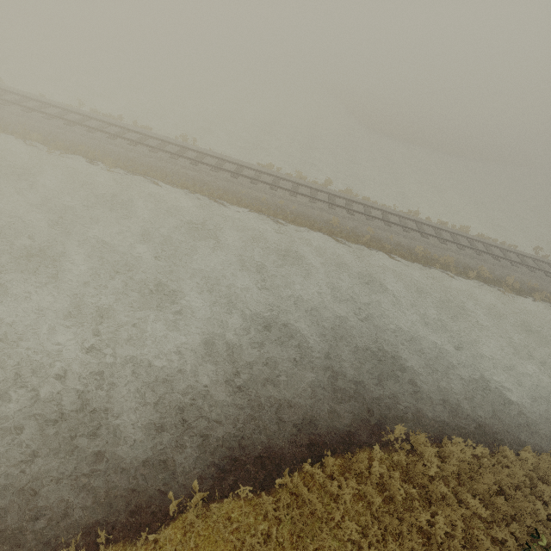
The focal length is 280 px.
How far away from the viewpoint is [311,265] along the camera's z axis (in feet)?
51.0

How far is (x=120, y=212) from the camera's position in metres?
14.9

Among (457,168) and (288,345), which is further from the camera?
(457,168)

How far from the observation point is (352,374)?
11.1m

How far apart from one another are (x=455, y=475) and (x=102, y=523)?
10449 millimetres

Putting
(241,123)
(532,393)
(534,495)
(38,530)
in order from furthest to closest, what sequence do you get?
(241,123)
(532,393)
(534,495)
(38,530)

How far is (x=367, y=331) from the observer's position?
13.0 meters

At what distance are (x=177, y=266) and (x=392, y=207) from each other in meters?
19.7

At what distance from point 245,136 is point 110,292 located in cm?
2265

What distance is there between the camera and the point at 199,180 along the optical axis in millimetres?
17859

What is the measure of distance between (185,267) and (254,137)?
2071cm

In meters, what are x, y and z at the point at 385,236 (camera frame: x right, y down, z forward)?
(7.50, -2.68, 18.83)

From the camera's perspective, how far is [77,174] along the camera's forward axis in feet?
53.7

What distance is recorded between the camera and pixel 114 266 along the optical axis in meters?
12.1

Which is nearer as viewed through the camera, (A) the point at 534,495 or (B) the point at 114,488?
(B) the point at 114,488

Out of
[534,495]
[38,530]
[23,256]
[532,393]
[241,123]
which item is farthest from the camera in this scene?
[241,123]

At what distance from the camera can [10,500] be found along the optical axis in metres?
6.38

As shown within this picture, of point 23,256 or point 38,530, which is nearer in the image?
point 38,530

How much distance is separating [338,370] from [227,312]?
16.9ft
